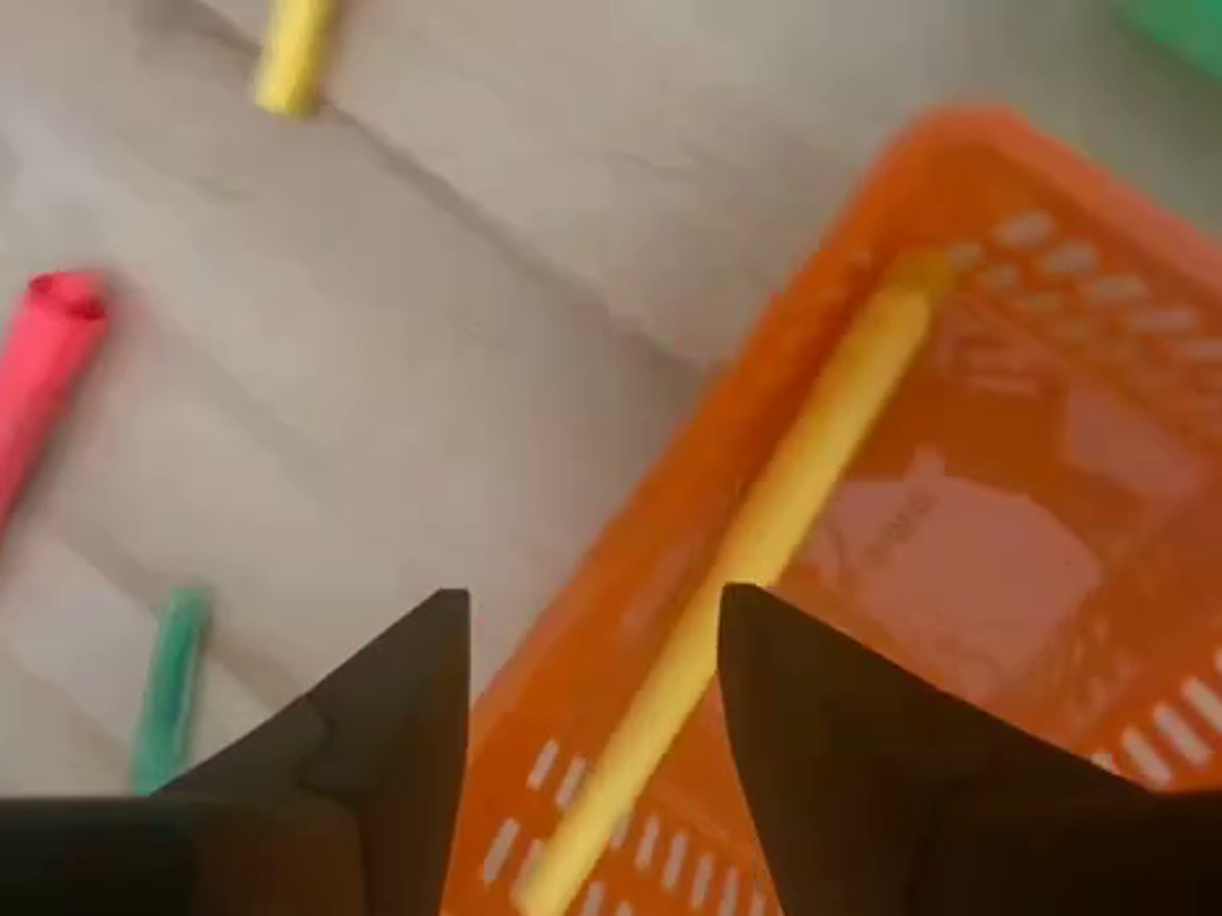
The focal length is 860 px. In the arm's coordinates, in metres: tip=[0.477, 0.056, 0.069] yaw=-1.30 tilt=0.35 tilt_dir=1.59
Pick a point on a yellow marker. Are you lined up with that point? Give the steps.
Yellow marker: at (768, 548)
Going straight down, the gripper lands at: (629, 575)
Gap right in the image ~ 0.019 m
Gap up in the image ~ -0.004 m
Image right, in the arm's axes = (cos(yaw), sin(yaw)) = (cos(-1.30), sin(-1.30)) = (0.267, -0.964)
Image up, in the arm's axes = (-sin(yaw), cos(yaw)) = (0.964, 0.267)
Move = gap right * image right + gap up * image up = 0.019 * (0.267, -0.964) + (-0.004) * (0.964, 0.267) = (0.001, -0.019) m
Goal = tip + move = (0.477, 0.056) + (0.001, -0.019) = (0.478, 0.037) m
Length of the move = sqrt(0.001**2 + (-0.019)**2) = 0.019 m
Lined up (within 0.02 m)? 0.019 < 0.02, so yes
